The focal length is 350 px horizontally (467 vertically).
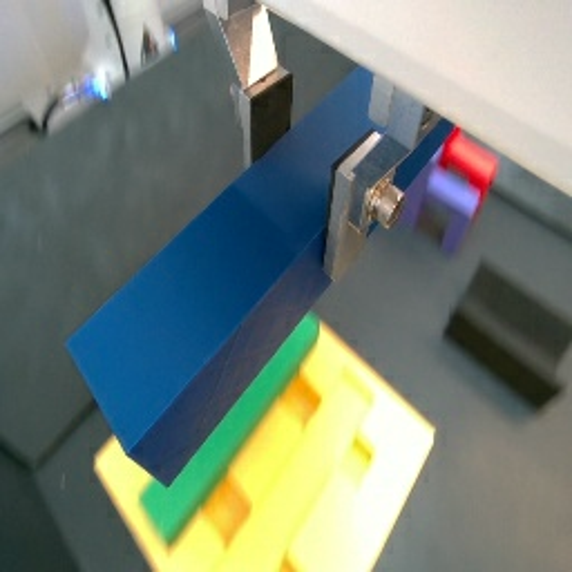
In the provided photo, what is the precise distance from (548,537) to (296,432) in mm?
258

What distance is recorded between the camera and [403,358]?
426 millimetres

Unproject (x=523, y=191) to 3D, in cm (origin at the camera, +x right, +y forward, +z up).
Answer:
(37.1, 52.5, 11.1)

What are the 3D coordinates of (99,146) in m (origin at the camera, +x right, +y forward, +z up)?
(-0.204, 0.394, 0.121)

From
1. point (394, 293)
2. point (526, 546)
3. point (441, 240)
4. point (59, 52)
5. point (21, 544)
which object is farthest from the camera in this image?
point (59, 52)

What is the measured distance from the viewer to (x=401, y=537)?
13.45 inches

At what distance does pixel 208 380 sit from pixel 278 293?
3.6 centimetres

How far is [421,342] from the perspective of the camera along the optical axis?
1.428ft

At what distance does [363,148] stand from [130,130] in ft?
1.209

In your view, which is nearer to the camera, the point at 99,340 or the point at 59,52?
the point at 99,340

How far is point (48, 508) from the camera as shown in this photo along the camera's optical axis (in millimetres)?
356

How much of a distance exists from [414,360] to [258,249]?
34.4 centimetres

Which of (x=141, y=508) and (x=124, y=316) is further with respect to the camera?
(x=141, y=508)

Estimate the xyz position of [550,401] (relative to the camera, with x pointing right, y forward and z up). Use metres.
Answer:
(0.293, 0.374, -0.091)

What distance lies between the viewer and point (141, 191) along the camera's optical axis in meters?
0.423

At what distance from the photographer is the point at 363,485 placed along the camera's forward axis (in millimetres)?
314

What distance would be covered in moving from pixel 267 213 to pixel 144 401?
0.072 m

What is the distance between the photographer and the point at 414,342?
0.435m

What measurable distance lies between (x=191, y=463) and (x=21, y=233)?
0.827ft

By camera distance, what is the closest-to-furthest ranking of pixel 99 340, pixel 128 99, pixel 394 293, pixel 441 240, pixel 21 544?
1. pixel 99 340
2. pixel 21 544
3. pixel 128 99
4. pixel 394 293
5. pixel 441 240

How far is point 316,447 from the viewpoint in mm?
333

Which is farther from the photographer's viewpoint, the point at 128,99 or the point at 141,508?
the point at 128,99

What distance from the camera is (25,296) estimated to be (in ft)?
1.183
